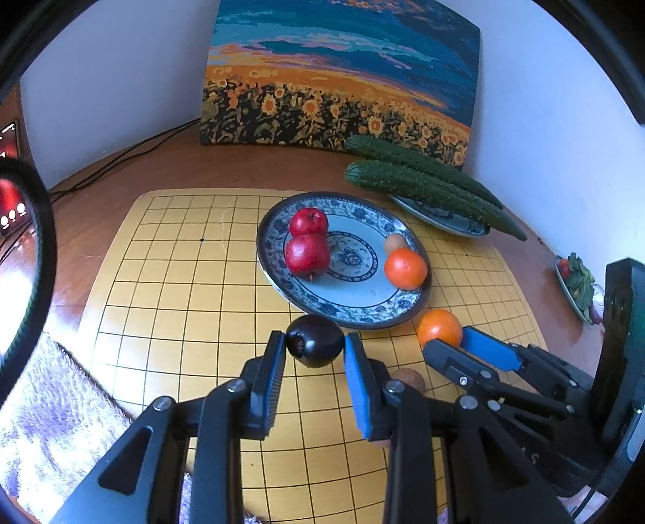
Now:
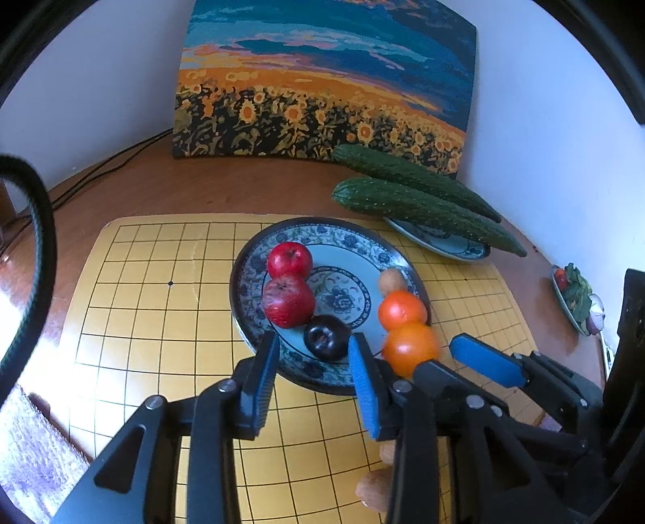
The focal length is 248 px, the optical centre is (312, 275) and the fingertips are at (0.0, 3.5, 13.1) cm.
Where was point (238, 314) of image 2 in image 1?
[264, 261]
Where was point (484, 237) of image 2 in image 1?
[483, 217]
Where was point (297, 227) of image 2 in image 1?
[313, 199]
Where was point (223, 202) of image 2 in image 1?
[248, 181]
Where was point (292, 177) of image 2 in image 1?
[309, 163]
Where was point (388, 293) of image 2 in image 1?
[393, 252]
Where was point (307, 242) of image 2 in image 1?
[323, 212]
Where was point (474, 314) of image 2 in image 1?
[474, 284]
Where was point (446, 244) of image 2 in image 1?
[448, 222]
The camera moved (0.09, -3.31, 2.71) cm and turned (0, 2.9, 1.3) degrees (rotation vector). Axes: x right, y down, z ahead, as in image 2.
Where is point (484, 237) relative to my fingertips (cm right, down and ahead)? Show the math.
Match in image 1: (483, 217)
Lens distortion: too large to triangulate
Depth by eye ~ 22.4 cm
Right of the camera ~ 19.1 cm
Down from the camera ~ -4.2 cm
Offset = (right, down, depth) - fingertips = (19.1, -4.2, 22.4) - (0.0, 3.5, 13.1) = (19.1, -7.7, 9.3) cm
Between the fingers? no
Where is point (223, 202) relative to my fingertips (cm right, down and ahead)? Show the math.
Match in image 1: (248, 181)
Lens distortion: too large to triangulate
Depth by eye ~ 23.4 cm
Right of the camera ~ -9.1 cm
Down from the camera ~ -7.4 cm
Offset = (right, down, depth) - fingertips = (-9.1, -7.4, 23.4) - (0.0, 3.5, 13.1) = (-9.1, -10.9, 10.3) cm
Between the fingers? no
